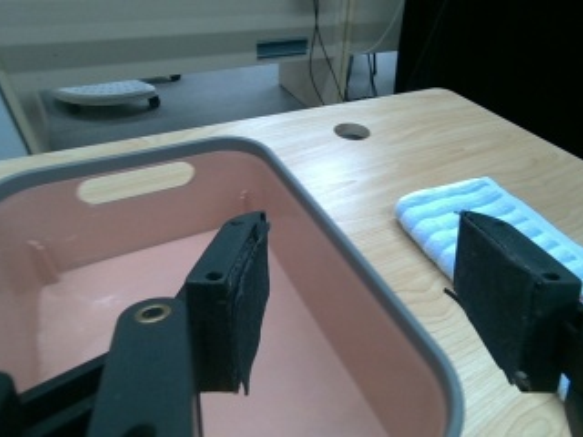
Work out how far the point at (480,73) is from the camera's viewpoint. Measure in cm. Answer: 130.4 centimetres.
How far is the point at (489,377) from me, looking through this camera? Measure in cm. Answer: 25.8 centimetres.
Estimate depth: the point at (124,111). Measure in cm. Answer: 181.4 centimetres.
How far is the point at (117,219) from where the picture was taken? Measure in cm. Answer: 32.0 centimetres.
Can you measure the point at (489,377) to the point at (474,59)? Measure in cm. Answer: 134.4 centimetres.
what depth is the point at (474,59) at
Measure in cm. Answer: 131.8 centimetres.
Is the point at (347,397) in excess of 50 centimetres from the lens? Answer: No.
